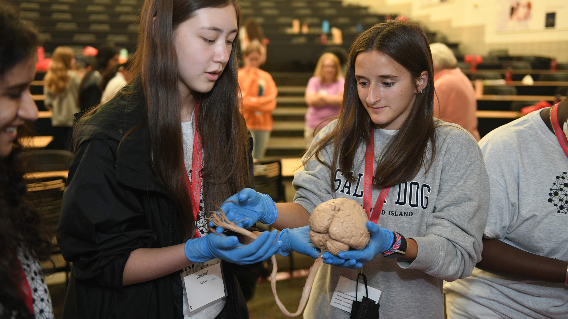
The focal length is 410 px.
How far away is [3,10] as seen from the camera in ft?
2.78

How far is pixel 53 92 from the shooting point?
491 centimetres

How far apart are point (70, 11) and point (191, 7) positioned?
38.0 ft

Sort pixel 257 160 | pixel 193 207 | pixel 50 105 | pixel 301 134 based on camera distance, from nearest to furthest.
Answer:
pixel 193 207 < pixel 257 160 < pixel 50 105 < pixel 301 134

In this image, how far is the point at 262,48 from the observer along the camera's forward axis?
4.60 meters

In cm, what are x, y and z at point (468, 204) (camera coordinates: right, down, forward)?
(54, 13, 122)

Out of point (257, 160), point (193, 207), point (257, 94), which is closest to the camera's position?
point (193, 207)

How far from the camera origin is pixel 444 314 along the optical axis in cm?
139

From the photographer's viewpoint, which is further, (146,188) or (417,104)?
(417,104)

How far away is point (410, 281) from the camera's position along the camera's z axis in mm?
1312

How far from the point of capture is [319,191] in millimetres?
1408

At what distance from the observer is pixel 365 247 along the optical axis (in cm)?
117

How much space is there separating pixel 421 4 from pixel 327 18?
11.2 ft

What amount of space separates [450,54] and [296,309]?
2451 millimetres

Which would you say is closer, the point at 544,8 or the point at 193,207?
the point at 193,207

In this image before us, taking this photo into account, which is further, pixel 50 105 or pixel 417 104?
pixel 50 105

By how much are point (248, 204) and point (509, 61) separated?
957cm

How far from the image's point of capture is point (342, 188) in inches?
55.1

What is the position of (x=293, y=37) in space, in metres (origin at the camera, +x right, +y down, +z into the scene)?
(0.24, -2.94, 9.93)

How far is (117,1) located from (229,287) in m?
12.7

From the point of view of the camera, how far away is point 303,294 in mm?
1124

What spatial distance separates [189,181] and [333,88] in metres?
3.43

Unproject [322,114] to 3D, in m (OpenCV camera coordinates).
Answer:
(0.42, -0.48, 4.45)
